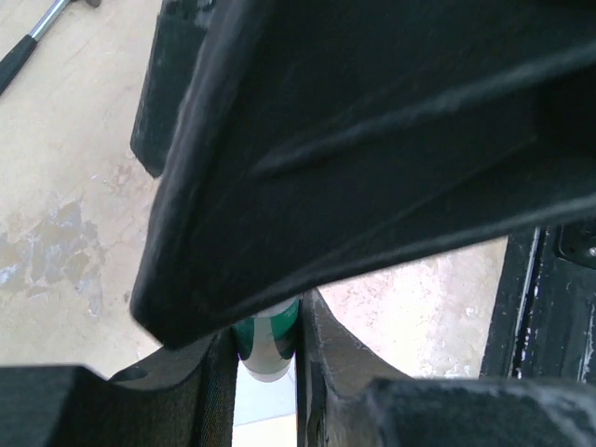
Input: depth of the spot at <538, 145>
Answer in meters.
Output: 0.065 meters
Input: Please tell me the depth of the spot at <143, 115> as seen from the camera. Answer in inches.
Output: 4.6 inches
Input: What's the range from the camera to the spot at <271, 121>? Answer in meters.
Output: 0.054 meters
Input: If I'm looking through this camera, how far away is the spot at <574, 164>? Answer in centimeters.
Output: 6.1 centimeters
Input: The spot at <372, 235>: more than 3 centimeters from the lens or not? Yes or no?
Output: yes
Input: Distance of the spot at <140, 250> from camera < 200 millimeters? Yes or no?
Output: no
